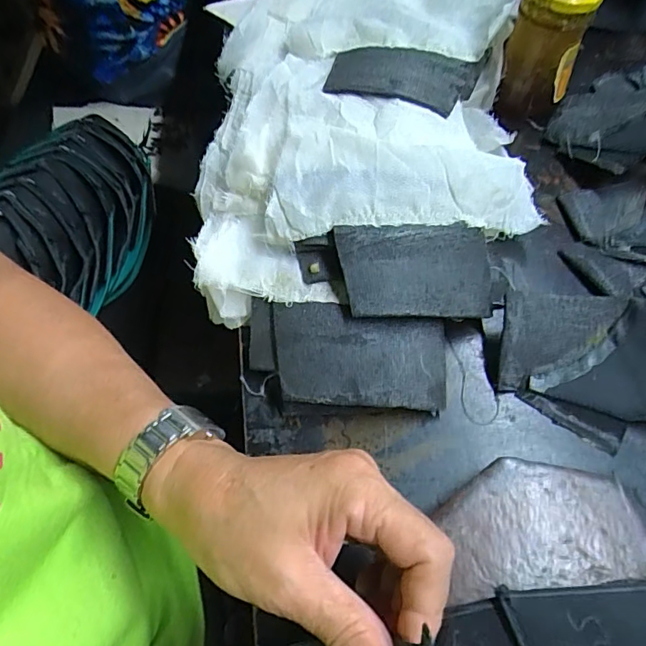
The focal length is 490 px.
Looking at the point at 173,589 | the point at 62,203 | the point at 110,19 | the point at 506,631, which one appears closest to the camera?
the point at 506,631

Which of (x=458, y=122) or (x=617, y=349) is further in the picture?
(x=458, y=122)

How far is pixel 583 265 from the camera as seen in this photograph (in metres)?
0.354

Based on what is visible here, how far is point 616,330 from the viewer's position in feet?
1.003

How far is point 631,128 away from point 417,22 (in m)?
0.208

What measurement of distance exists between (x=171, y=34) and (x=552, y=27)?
61.1 centimetres

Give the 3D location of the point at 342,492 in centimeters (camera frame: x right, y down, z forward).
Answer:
(0.8, 6.7, 19.2)

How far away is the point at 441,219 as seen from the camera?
0.328 meters

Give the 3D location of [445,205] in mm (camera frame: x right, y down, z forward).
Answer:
(83, -80, 333)

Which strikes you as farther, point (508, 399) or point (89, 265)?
point (89, 265)

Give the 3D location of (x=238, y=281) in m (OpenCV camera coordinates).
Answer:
(-0.057, -0.028, 0.329)

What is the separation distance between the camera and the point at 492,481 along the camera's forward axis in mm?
267

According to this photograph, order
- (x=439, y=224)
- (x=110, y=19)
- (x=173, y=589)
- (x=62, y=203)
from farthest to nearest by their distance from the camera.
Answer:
(x=110, y=19) > (x=62, y=203) > (x=439, y=224) > (x=173, y=589)

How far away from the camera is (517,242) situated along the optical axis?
372 mm

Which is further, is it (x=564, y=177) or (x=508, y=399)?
(x=564, y=177)

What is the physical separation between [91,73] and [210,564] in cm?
86.4

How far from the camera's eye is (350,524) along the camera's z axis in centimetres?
18.8

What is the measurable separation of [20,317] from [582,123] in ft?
1.458

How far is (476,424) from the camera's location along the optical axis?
30.6 centimetres

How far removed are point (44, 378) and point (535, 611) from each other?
0.251m

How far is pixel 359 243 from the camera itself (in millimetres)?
313

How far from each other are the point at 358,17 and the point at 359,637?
1.689 ft

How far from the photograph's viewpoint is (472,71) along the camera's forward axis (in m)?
0.410
